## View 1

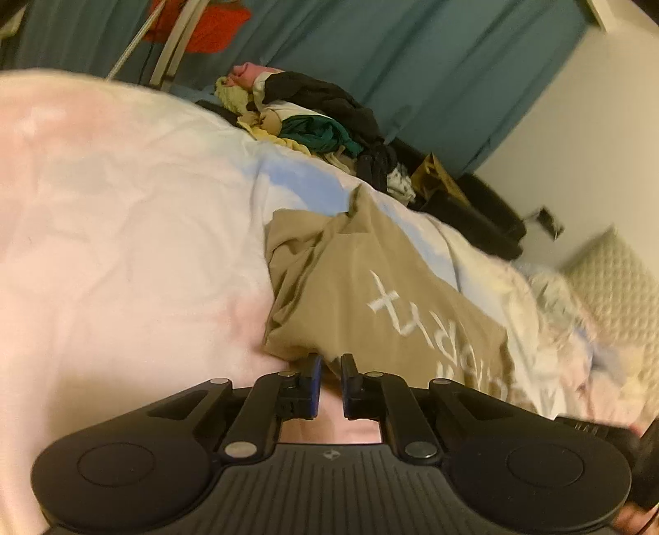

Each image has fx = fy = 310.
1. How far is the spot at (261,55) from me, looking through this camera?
111.7cm.
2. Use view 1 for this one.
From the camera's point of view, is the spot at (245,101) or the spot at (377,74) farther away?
That would be the spot at (377,74).
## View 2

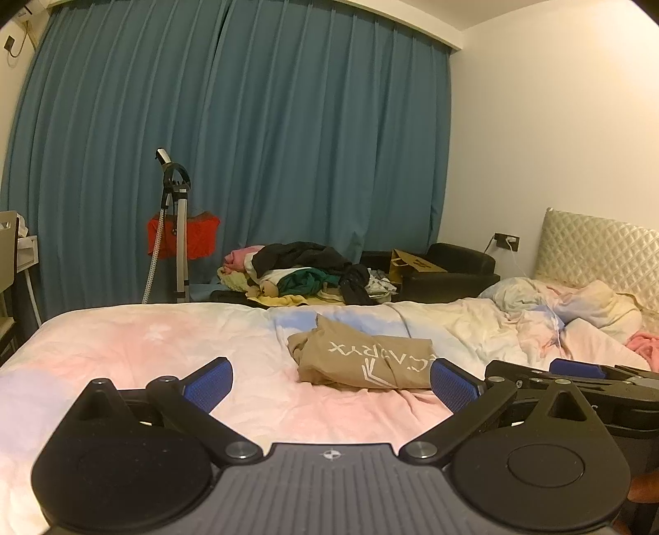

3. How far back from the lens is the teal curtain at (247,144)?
Maybe 170.8cm.
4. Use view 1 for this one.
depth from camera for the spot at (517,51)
The spot at (517,51) sits about 115.0cm away.
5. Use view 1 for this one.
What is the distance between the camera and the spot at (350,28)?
That's 108.1cm.
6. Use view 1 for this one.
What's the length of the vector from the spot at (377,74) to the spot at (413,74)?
Around 19.3cm.
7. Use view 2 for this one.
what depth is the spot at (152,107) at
Approximately 140.2cm.
